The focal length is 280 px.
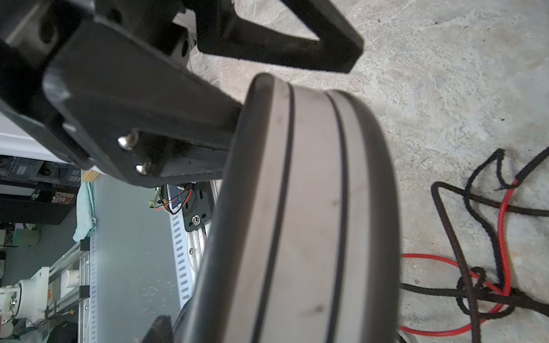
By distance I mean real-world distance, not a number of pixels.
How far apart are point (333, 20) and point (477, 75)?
23.7 centimetres

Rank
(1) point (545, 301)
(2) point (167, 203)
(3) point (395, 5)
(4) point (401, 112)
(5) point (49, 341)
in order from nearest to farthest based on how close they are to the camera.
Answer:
(1) point (545, 301) → (4) point (401, 112) → (3) point (395, 5) → (2) point (167, 203) → (5) point (49, 341)

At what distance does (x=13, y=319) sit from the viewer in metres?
0.612

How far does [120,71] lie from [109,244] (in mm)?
687

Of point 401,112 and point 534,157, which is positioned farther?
point 401,112

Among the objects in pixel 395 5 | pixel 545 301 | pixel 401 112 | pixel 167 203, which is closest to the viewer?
pixel 545 301

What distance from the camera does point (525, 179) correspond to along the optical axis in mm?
251

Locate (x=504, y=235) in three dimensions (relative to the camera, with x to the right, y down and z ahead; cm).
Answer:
(17.5, 4.7, 25.0)

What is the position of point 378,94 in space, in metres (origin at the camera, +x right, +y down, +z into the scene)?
(0.109, -0.077, 0.327)

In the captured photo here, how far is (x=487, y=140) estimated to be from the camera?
268 millimetres

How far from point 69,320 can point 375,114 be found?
2.667 feet

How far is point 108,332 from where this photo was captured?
1.829ft

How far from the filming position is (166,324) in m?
0.079

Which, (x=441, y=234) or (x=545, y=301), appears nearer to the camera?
(x=545, y=301)

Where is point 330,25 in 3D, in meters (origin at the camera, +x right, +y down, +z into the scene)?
(0.019, -0.048, 0.104)

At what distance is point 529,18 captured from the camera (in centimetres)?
27.0

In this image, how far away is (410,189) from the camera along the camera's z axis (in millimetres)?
292

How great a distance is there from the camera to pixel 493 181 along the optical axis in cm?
26.0

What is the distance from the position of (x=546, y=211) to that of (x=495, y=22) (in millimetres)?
154

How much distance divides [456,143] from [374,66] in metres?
0.114

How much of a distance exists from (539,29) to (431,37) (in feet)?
0.239

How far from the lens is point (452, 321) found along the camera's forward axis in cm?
25.6

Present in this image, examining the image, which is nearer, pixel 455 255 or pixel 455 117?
pixel 455 255
